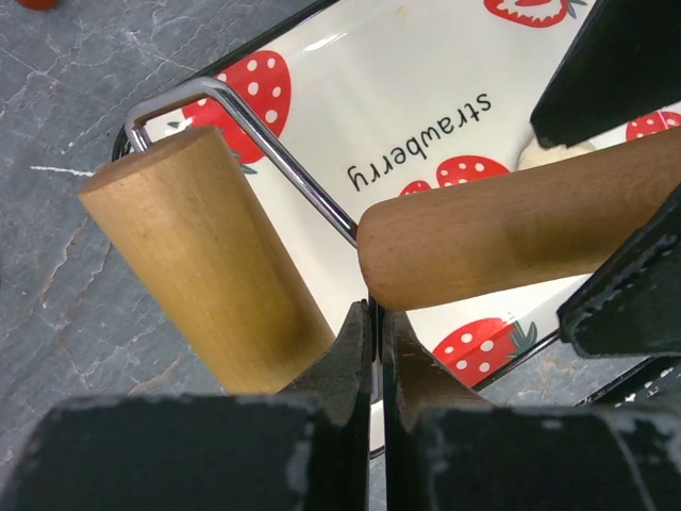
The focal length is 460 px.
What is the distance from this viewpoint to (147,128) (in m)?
0.294

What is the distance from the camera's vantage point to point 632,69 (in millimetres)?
109

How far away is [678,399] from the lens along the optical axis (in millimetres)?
323

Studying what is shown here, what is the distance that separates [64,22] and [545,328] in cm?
36.7

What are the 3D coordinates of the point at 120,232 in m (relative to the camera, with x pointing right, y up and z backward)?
(-0.055, 0.006, -0.121)

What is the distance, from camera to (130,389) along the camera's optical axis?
1.044ft

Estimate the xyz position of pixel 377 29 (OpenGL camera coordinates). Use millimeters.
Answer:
(24, 146, -296)

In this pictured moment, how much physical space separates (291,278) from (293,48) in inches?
8.15

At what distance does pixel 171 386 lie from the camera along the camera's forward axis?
12.53 inches

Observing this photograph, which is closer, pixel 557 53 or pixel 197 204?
pixel 197 204

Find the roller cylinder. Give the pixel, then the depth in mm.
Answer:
(210, 261), 124 mm

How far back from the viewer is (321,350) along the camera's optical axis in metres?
0.150

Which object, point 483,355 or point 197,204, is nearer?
point 197,204

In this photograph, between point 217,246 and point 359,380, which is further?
point 217,246

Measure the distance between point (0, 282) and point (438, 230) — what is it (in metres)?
0.316

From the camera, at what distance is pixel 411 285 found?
10.6 cm

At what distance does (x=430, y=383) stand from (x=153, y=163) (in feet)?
0.267

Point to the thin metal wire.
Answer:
[279, 160]

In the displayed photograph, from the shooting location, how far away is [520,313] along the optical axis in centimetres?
31.3
